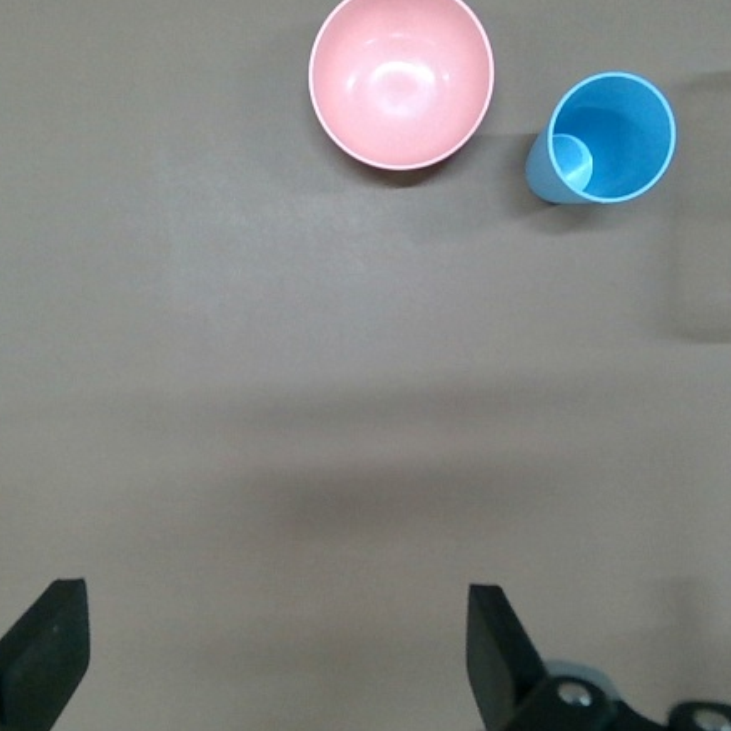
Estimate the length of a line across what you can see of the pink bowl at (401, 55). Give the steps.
Actual span ≈ 13.7 cm
Opposite edges: (309, 74), (493, 74)
Span in pixels = 493 - 309 = 184 px
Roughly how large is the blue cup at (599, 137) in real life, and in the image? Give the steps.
Actual span ≈ 8.8 cm
Opposite edges: (538, 137), (675, 137)
Span in pixels = 675 - 538 = 137 px
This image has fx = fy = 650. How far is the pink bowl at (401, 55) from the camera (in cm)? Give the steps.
Distance from the camera = focal length · actual span / span in pixels = 650 · 13.7 / 184 = 48.4 cm
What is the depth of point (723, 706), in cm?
9.8
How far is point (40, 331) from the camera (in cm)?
55.5
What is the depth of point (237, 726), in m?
0.590
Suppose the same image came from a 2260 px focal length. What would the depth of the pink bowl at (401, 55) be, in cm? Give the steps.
Distance from the camera = focal length · actual span / span in pixels = 2260 · 13.7 / 184 = 168.3 cm
